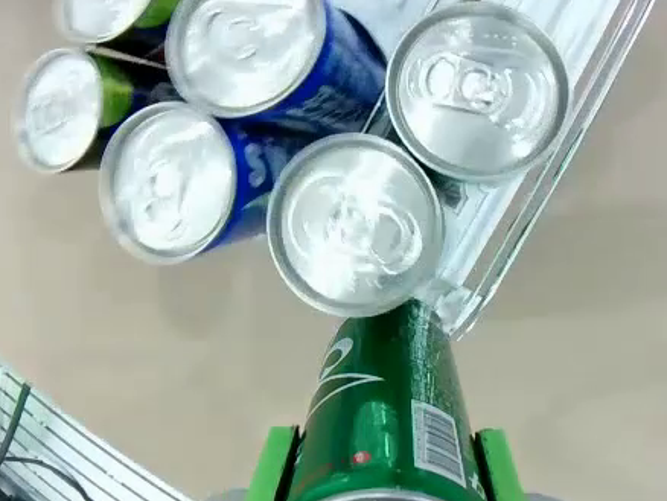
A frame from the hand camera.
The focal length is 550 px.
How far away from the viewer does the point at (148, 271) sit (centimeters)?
34.8 centimeters
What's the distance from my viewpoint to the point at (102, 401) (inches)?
14.8 inches
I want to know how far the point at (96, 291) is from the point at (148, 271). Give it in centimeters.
4.9 centimeters
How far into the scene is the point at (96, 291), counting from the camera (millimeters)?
362 millimeters
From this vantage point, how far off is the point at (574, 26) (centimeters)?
25.5 centimeters
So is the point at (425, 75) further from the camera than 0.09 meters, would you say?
yep
